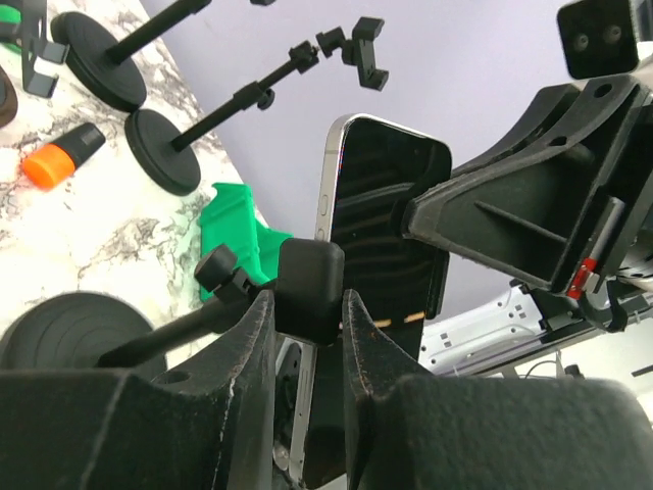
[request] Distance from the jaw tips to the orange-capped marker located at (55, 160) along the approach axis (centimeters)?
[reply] 17.1
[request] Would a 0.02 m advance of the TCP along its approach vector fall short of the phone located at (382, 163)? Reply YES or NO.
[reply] YES
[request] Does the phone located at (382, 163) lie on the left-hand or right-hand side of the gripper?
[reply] right
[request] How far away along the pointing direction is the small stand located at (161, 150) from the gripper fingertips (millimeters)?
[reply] 304
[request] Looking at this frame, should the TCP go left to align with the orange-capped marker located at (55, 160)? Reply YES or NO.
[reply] YES
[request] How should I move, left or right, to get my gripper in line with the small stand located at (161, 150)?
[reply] left
